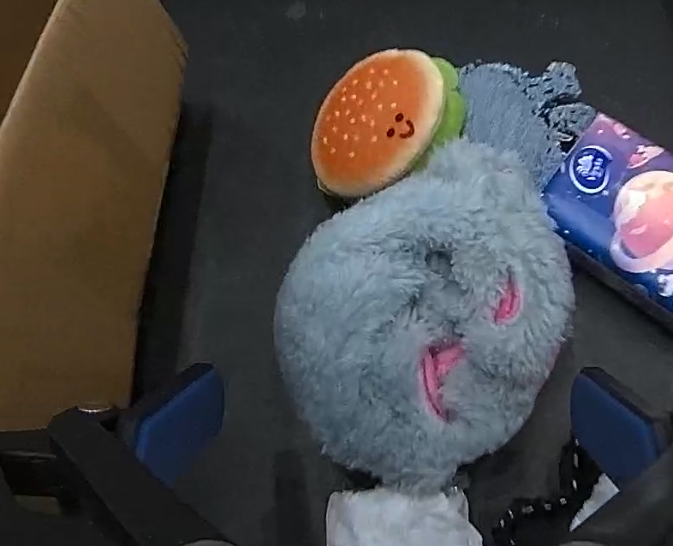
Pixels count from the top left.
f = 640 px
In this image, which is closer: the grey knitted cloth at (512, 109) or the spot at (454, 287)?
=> The spot at (454, 287) is nearer.
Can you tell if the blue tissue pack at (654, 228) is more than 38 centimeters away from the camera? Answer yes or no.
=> No.
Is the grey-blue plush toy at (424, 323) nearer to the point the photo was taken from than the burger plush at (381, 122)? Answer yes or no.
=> Yes.
